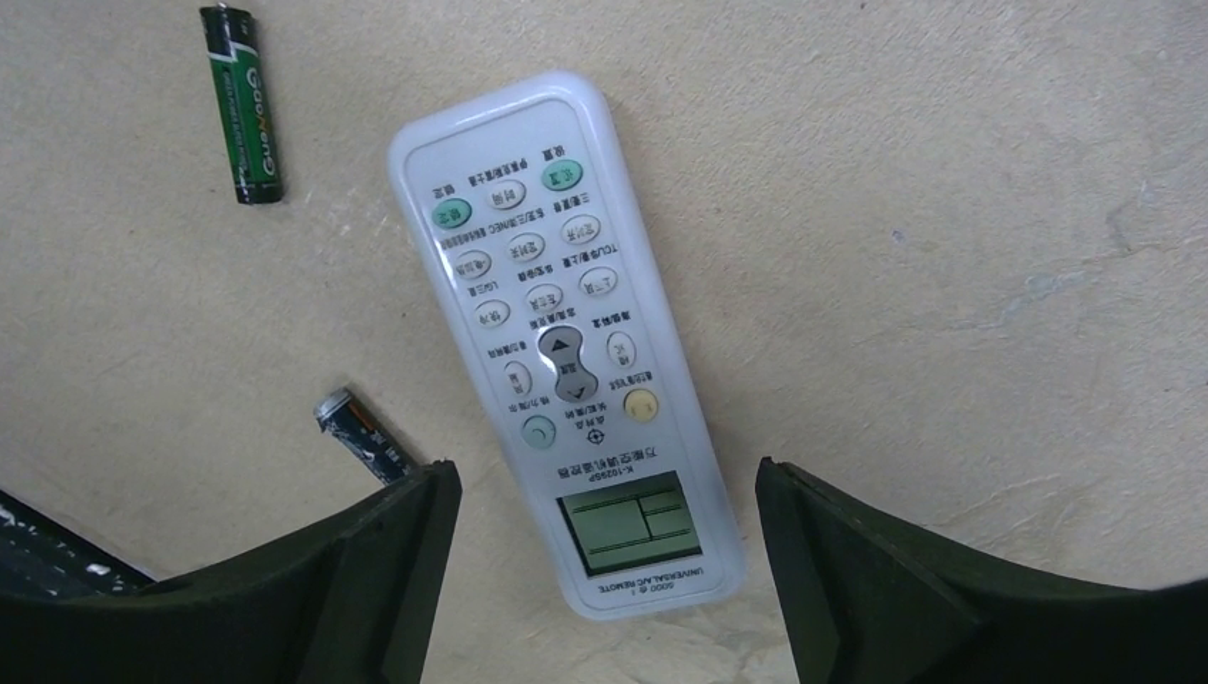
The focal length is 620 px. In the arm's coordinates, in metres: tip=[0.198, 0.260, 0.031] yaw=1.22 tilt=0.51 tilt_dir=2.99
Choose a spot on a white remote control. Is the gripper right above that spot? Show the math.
White remote control: at (563, 342)
Spot straight below the gripper: (607, 460)
Gap right in the image ≈ -0.009 m
Gap up in the image ≈ 0.031 m
Image right, in the arm's axes = (cos(yaw), sin(yaw)) = (cos(1.22), sin(1.22)) = (0.344, 0.939)
Image up, in the arm's axes = (-sin(yaw), cos(yaw)) = (-0.939, 0.344)
Move = gap right * image right + gap up * image up = -0.009 * (0.344, 0.939) + 0.031 * (-0.939, 0.344) = (-0.032, 0.002) m
Goal = tip + move = (0.198, 0.260) + (-0.032, 0.002) = (0.166, 0.262) m
Length of the move = sqrt((-0.032)^2 + 0.002^2) = 0.032 m
Lined up (within 0.02 m)? 0.032 >= 0.02, so no
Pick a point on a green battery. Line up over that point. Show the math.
Green battery: at (240, 103)
Spot straight below the gripper: (607, 460)
Gap right in the image ≈ -0.086 m
Gap up in the image ≈ 0.081 m
Image right, in the arm's axes = (cos(yaw), sin(yaw)) = (cos(1.22), sin(1.22)) = (0.344, 0.939)
Image up, in the arm's axes = (-sin(yaw), cos(yaw)) = (-0.939, 0.344)
Move = gap right * image right + gap up * image up = -0.086 * (0.344, 0.939) + 0.081 * (-0.939, 0.344) = (-0.106, -0.053) m
Goal = tip + move = (0.198, 0.260) + (-0.106, -0.053) = (0.092, 0.207) m
Length of the move = sqrt((-0.106)^2 + (-0.053)^2) = 0.119 m
Lined up to begin with (within 0.02 m)? 0.119 >= 0.02, so no
